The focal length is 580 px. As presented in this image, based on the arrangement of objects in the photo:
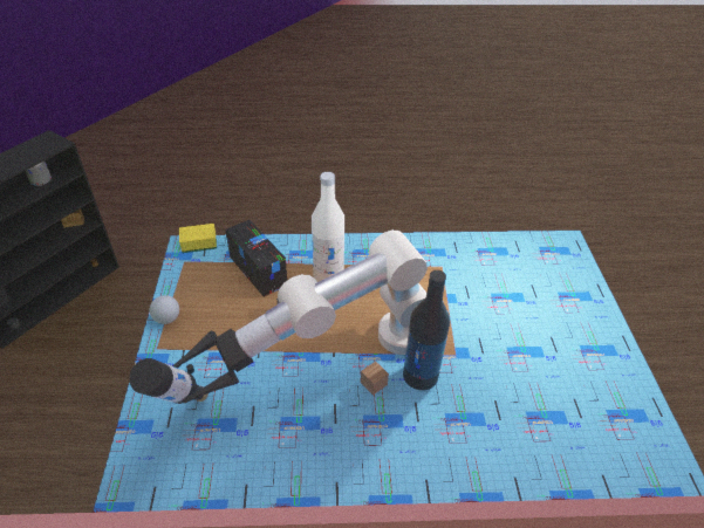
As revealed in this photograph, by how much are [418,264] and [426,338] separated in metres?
0.143

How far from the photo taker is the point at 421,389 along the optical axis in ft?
3.958

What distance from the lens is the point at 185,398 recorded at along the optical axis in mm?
1055

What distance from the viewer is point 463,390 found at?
1.211m

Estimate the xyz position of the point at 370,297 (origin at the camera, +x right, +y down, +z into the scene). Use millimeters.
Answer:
(45, 83, 1396)

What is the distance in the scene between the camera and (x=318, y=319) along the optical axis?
1.049 metres

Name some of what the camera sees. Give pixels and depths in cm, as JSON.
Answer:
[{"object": "bottle", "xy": [163, 381], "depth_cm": 96.2}, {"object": "sponge", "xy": [197, 238], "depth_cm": 148.0}, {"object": "box", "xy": [257, 256], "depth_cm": 135.1}]

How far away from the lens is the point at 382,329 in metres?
1.280

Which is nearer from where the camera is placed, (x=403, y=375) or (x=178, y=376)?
(x=178, y=376)

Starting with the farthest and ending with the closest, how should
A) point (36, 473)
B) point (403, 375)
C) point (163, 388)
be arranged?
point (36, 473) → point (403, 375) → point (163, 388)

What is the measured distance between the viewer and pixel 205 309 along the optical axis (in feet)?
4.453

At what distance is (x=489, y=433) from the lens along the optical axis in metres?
1.140

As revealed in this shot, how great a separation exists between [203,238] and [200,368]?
15.10 inches

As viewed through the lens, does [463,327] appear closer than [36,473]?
Yes

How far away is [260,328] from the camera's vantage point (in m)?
1.051

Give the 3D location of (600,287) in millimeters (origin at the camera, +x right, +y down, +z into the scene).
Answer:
(616, 59, 1440)

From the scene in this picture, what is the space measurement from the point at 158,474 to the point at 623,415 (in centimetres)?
92.0

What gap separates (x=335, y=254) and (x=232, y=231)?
269 millimetres
